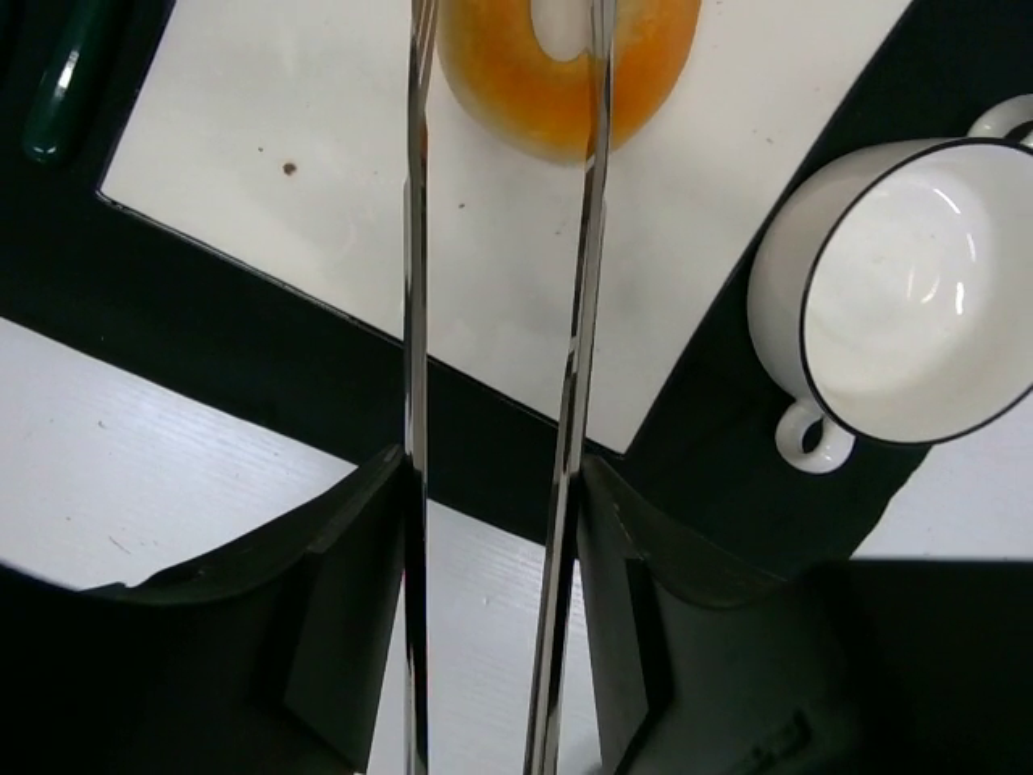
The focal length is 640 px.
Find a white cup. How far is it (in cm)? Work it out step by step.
Location: (891, 302)
Edges: (871, 148), (949, 438)
Span in pixels = sqrt((949 - 871)**2 + (438 - 148)**2) = 300 px
Actual span ~ 11.1 cm
Distance = focal length * actual span / span in pixels = 640 * 11.1 / 300 = 23.7 cm
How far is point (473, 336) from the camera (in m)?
0.24
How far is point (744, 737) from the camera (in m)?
0.05
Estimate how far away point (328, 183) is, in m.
0.21
